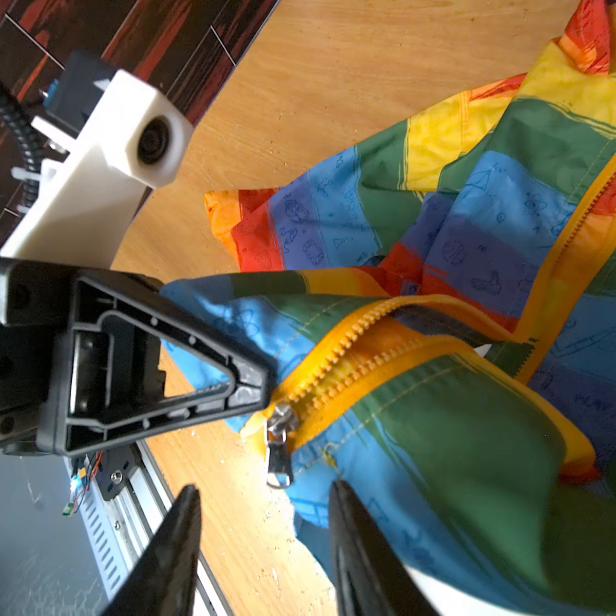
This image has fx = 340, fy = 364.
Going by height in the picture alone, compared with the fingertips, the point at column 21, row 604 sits lower.
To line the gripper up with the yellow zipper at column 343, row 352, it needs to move 3 cm right.
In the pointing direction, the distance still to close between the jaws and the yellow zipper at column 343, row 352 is 4 cm.
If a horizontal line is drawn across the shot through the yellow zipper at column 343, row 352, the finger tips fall below it.
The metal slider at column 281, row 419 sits 3 cm from the gripper's fingertips.
